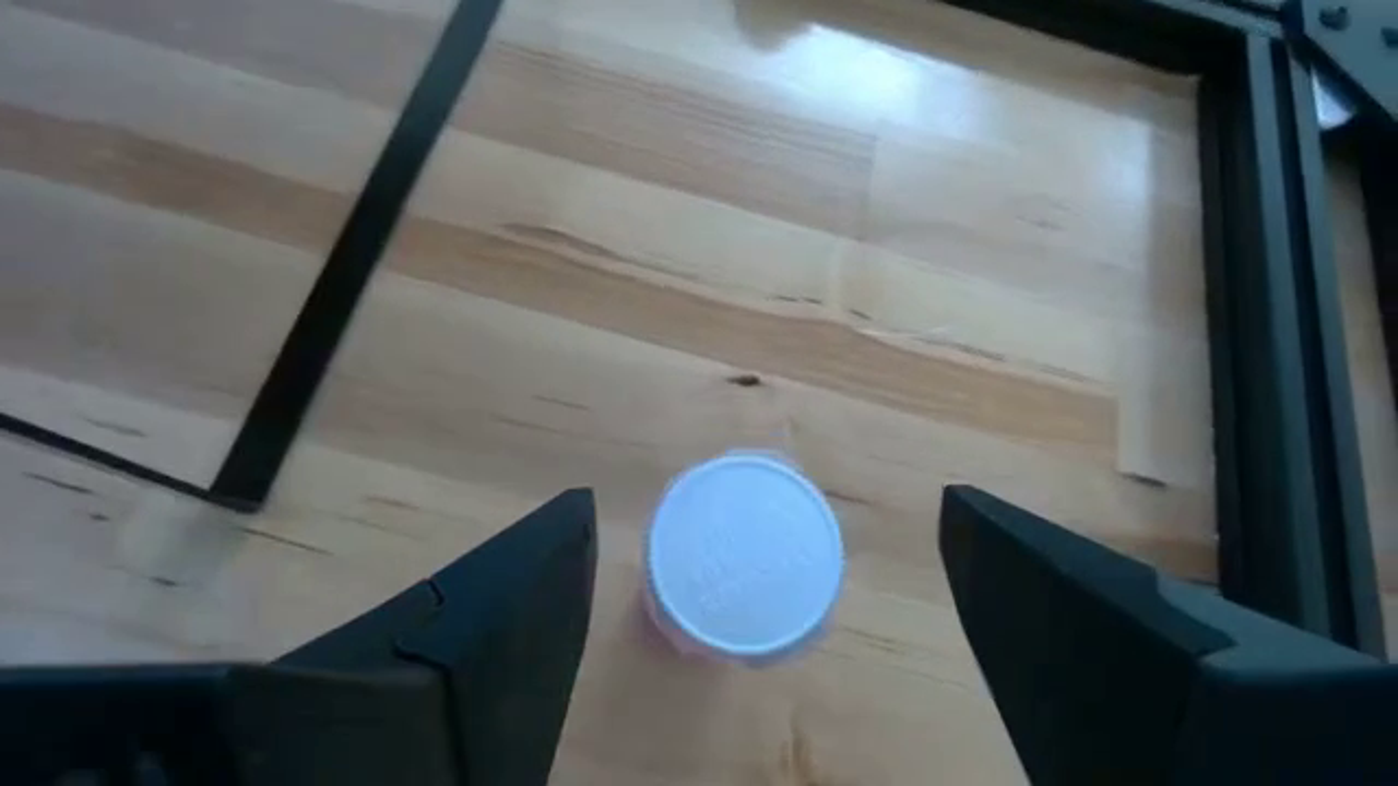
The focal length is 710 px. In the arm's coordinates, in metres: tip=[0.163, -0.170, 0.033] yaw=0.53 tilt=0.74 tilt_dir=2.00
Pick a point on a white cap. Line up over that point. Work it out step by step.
White cap: at (743, 560)
Spot straight below the gripper: (777, 515)
Offset right in the image: about -0.007 m
Offset up in the image: about -0.008 m
Image right, in the arm's axes = (cos(yaw), sin(yaw)) = (cos(0.53), sin(0.53)) = (0.863, 0.506)
Image up, in the arm's axes = (-sin(yaw), cos(yaw)) = (-0.506, 0.863)
Move = offset right * image right + offset up * image up = -0.007 * (0.863, 0.506) + (-0.008) * (-0.506, 0.863) = (-0.002, -0.010) m
New position = tip + move = (0.163, -0.170) + (-0.002, -0.010) = (0.161, -0.180) m
Distance to move = sqrt((-0.002)^2 + (-0.010)^2) = 0.010 m
Lined up before the move (within 0.02 m)? 0.010 < 0.02, so yes
